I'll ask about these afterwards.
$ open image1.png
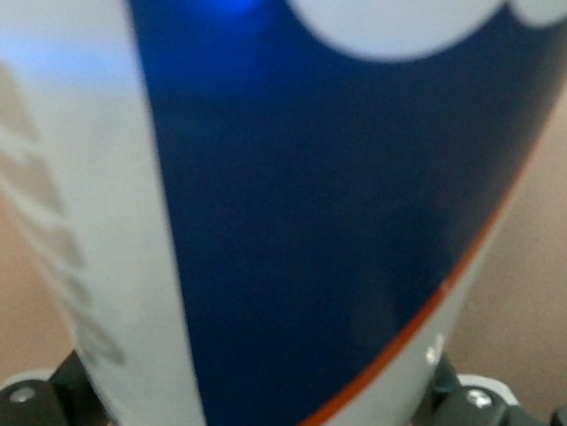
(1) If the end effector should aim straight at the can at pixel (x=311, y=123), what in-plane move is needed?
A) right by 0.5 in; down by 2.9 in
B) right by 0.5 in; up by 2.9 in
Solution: B
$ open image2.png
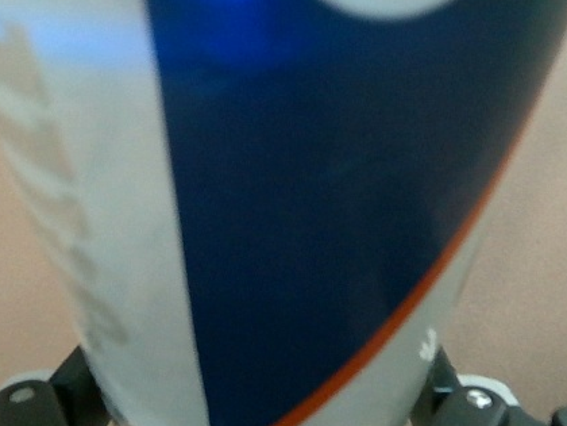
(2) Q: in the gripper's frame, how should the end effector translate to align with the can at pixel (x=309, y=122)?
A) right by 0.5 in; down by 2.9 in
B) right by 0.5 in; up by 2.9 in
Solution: B
